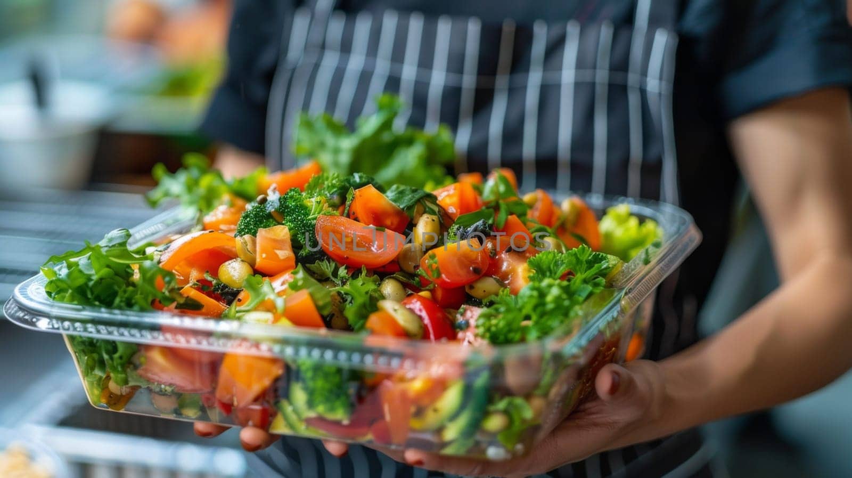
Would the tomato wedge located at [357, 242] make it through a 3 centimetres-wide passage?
Yes

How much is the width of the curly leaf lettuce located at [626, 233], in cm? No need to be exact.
That'd be about 4 centimetres.

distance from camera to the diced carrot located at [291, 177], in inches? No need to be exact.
Approximately 23 inches.

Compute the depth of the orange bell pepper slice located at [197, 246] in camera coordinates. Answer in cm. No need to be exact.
It's roughly 50 centimetres from the lens.

